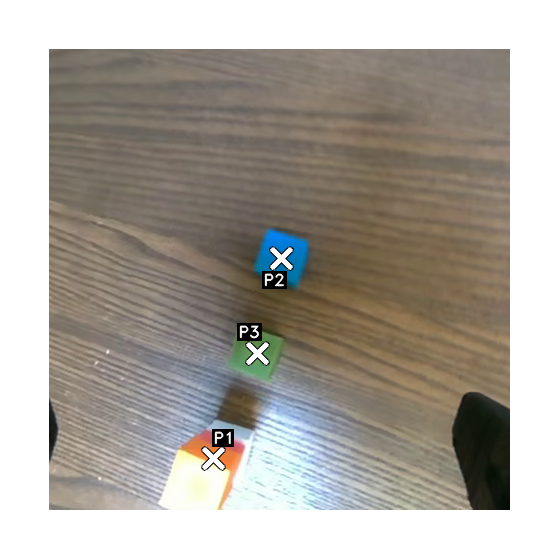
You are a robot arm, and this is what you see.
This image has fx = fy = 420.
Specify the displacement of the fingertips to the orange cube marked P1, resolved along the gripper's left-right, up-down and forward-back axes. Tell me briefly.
1.9 centimeters left, 8.9 centimeters down and 5.9 centimeters forward to reach the orange cube marked P1.
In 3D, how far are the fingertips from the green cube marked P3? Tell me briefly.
14.1 centimeters away.
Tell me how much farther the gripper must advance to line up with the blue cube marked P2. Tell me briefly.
Close to 15.0 centimeters.
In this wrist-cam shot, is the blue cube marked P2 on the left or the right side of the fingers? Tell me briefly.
From what I can see, right.
